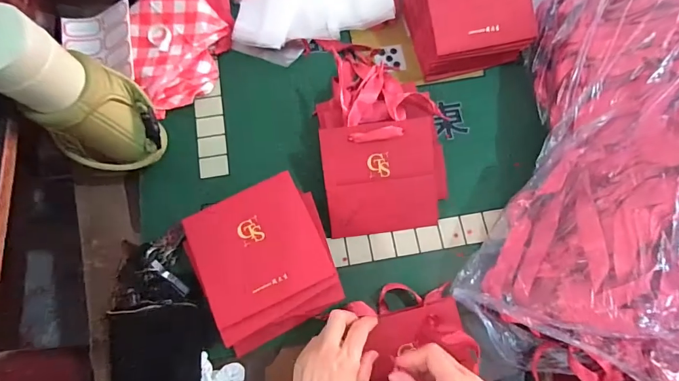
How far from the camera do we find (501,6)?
500 mm

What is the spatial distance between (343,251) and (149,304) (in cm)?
23.6

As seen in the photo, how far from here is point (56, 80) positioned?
35.6 cm

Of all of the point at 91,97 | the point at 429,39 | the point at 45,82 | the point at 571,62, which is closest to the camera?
the point at 45,82

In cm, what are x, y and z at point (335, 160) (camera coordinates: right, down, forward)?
(-0.4, -3.7, 46.6)

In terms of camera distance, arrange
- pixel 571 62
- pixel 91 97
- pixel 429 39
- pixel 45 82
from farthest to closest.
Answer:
pixel 429 39 → pixel 571 62 → pixel 91 97 → pixel 45 82

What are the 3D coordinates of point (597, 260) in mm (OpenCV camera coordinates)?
(271, 74, 380)

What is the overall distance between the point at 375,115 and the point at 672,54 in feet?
1.06

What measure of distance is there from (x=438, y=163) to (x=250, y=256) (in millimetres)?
258

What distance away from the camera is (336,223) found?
0.48 metres

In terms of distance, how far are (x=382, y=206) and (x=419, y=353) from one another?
187 millimetres

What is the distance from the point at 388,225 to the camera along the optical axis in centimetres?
48.8

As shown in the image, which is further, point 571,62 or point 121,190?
point 121,190

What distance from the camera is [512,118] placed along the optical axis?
537 mm

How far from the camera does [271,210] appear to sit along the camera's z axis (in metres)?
0.45

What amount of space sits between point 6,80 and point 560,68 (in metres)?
0.58

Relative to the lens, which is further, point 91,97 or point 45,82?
point 91,97

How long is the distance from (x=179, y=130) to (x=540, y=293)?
1.658 ft

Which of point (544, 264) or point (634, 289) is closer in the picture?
point (634, 289)

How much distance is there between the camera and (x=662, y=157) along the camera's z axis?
1.249 ft

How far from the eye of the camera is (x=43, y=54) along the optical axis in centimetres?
34.0

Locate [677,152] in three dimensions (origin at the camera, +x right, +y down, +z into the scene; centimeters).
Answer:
(34.7, -3.9, 37.5)

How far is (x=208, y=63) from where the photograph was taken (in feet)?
1.82
